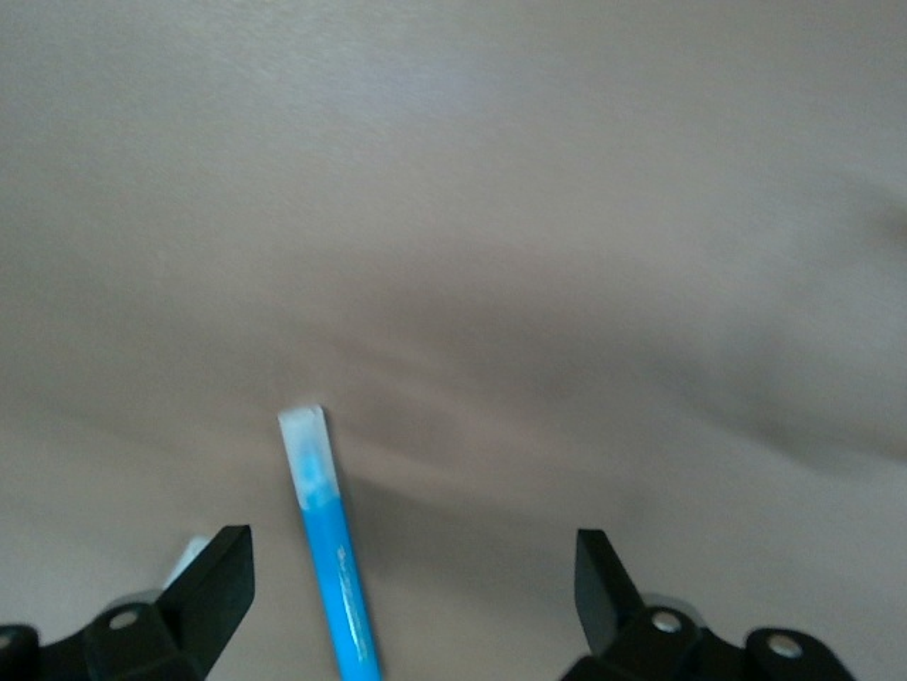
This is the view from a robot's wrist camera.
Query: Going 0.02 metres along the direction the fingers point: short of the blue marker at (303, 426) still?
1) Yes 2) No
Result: 1)
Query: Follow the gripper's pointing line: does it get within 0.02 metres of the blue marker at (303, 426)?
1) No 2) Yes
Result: 1)
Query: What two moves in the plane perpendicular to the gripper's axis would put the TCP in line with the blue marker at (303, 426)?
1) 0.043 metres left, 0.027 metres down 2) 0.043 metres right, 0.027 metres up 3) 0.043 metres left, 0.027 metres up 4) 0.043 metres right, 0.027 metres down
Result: 3)
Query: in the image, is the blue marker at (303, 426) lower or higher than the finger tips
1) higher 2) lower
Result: 1)
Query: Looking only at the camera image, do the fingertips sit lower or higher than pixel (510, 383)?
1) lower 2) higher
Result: 1)
